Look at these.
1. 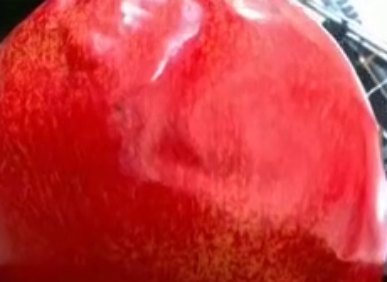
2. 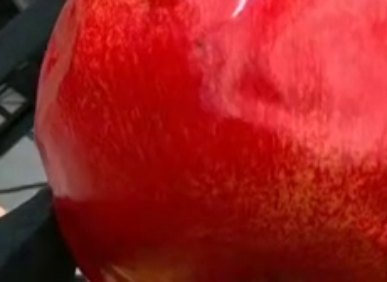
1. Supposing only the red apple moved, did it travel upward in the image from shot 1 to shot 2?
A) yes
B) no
A) yes
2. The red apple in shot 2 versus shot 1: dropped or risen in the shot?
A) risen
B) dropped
A) risen
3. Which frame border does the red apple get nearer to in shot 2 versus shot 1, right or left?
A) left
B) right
B) right
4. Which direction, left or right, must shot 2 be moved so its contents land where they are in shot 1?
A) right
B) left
B) left
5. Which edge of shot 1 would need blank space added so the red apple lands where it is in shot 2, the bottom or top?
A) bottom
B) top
A) bottom
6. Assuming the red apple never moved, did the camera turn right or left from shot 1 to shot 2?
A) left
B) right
A) left
